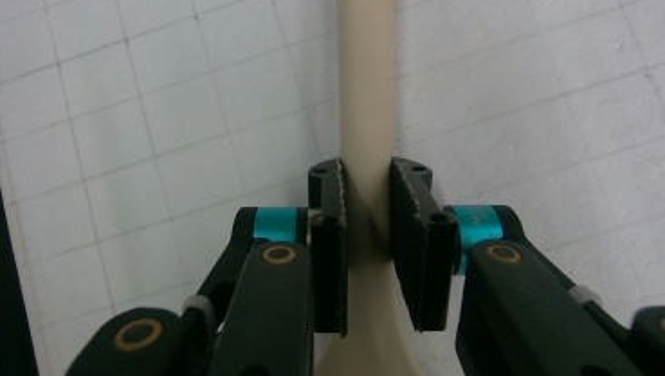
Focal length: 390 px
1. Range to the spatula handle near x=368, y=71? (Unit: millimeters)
97 mm.
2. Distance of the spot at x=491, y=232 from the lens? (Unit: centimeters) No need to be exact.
7 cm.
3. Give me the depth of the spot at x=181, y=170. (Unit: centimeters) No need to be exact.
11 cm.
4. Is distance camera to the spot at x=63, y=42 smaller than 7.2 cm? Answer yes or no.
No.
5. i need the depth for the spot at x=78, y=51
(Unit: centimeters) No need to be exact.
12 cm.
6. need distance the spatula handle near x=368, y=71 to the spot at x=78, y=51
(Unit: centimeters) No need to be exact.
9 cm.
